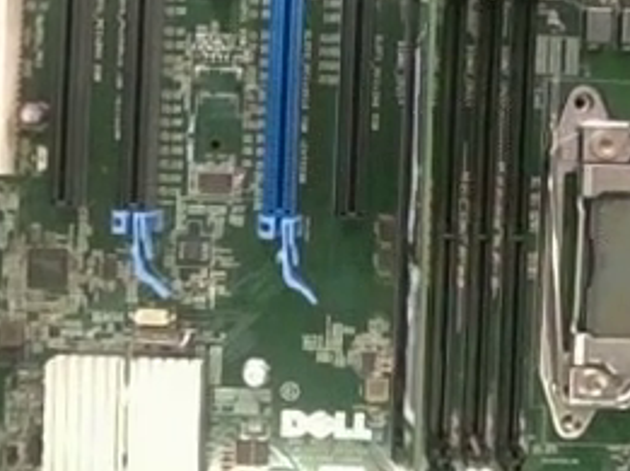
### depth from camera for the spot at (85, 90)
27.5 centimetres.

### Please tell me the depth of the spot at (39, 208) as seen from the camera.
28.1 centimetres.

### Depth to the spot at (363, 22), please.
27.1 centimetres.

